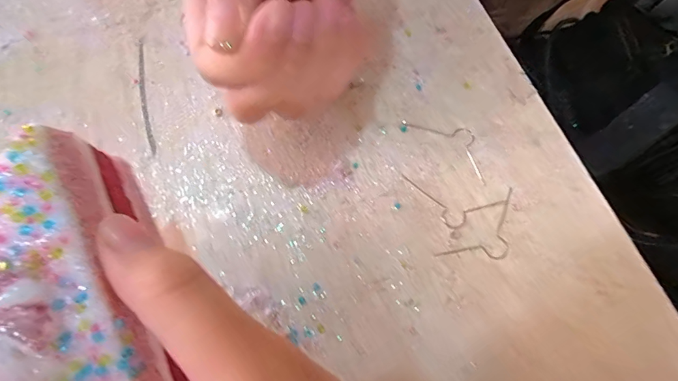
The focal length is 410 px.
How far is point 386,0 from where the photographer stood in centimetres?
22.2

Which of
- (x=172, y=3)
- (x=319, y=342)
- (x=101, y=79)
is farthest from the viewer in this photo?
(x=172, y=3)

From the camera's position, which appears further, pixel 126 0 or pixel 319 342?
pixel 126 0

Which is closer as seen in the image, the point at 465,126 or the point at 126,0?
the point at 465,126

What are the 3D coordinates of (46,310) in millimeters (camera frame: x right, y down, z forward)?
(-66, 27, 92)

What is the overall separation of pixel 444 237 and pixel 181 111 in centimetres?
13.2

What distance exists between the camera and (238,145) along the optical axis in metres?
0.185

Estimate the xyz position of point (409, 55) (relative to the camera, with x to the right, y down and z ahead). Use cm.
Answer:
(3.6, -6.8, 20.7)

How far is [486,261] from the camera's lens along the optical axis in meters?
0.162

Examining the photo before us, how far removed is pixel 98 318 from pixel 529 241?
0.490ft

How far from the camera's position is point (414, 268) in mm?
161

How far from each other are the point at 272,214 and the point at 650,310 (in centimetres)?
14.5

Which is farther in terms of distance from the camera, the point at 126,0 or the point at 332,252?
the point at 126,0

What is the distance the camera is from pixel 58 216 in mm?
99

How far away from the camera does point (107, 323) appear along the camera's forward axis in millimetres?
95

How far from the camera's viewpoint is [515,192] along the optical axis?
6.84 inches

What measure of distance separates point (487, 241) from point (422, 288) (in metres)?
0.034

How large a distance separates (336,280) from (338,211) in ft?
0.094

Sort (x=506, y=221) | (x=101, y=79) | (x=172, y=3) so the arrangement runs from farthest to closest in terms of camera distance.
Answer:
(x=172, y=3) > (x=101, y=79) > (x=506, y=221)

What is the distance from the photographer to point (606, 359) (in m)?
0.143

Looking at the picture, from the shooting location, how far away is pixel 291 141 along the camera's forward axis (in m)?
0.187

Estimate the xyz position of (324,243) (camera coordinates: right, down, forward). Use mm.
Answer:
(-6, 21, 166)
